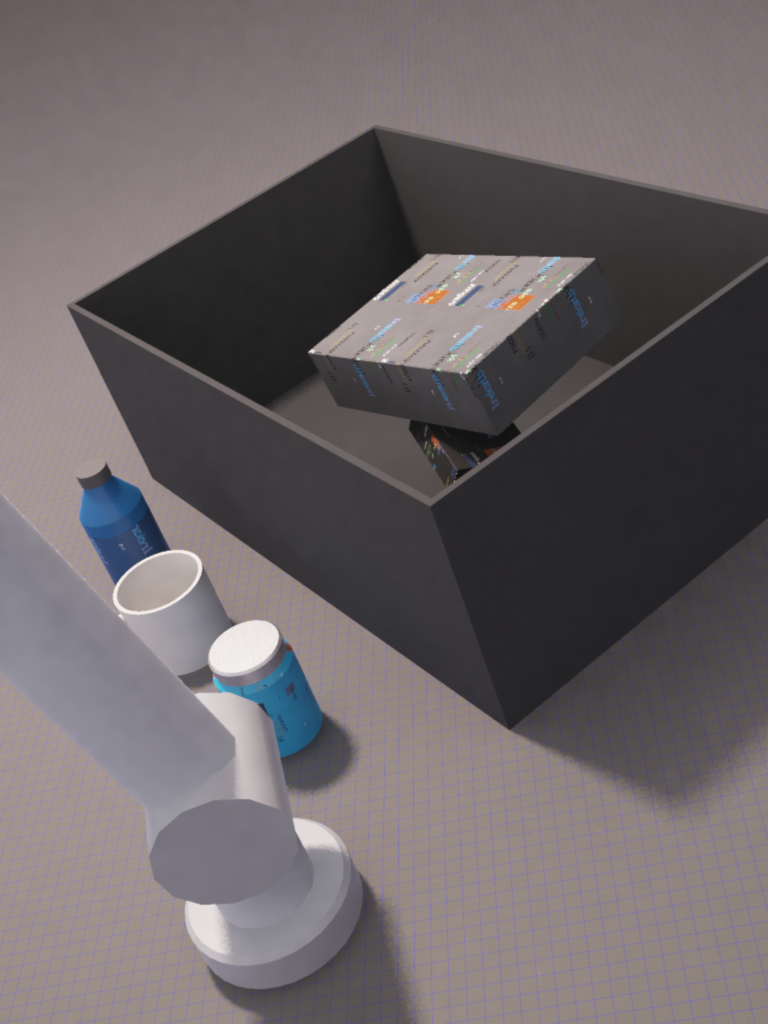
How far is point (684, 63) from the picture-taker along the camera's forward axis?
1.941m

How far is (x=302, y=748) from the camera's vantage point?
1078 mm

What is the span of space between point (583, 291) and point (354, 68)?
1.430 meters

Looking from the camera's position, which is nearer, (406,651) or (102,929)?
(102,929)

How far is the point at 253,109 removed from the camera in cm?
234.8

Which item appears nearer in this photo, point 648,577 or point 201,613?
point 648,577

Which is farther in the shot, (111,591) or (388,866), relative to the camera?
(111,591)

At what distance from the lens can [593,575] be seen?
102.6 centimetres

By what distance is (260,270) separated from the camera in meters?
1.460

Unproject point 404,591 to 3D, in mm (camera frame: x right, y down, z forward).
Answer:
(16, 61, 1039)

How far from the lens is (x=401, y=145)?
145.8 centimetres

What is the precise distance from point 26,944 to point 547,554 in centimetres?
48.0

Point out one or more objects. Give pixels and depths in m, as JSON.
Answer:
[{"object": "bottle", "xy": [117, 519], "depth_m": 1.237}, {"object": "box", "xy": [468, 338], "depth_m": 1.066}]

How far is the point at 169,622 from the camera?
116.3 cm

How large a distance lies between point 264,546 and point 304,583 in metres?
0.063

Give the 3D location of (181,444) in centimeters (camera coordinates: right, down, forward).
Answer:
(-19.4, -6.5, 130.6)

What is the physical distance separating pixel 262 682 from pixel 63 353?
90.1 centimetres

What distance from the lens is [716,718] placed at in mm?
979
